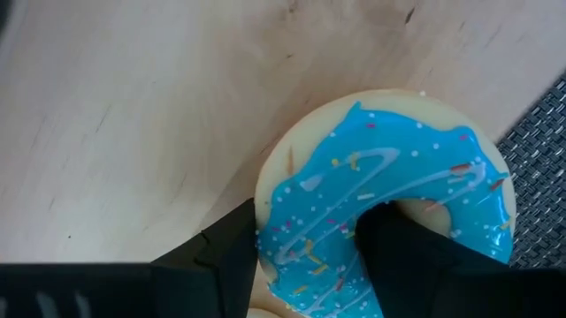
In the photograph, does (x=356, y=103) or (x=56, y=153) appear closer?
(x=356, y=103)

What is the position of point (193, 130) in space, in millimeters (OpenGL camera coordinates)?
(-33, 11, -102)

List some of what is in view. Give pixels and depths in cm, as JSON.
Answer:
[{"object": "cyan donut", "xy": [305, 222], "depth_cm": 8.0}]

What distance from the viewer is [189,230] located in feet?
0.375

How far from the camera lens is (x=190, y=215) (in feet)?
0.368

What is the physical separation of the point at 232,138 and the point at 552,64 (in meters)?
0.108

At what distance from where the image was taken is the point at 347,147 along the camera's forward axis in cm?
7.3

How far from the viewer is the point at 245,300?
8.4cm

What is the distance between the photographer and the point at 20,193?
0.111 m

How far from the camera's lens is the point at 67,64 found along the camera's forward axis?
96 millimetres

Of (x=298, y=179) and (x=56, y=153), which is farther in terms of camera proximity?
(x=56, y=153)

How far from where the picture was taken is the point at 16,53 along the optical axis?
0.096m

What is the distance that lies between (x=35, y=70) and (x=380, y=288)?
0.437 feet

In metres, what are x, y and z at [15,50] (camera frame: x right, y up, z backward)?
(-0.090, 0.037, -0.095)

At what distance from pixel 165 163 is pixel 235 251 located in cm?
5.1

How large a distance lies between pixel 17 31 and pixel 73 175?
0.167 ft

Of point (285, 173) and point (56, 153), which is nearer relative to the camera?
point (285, 173)

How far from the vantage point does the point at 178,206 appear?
0.364ft
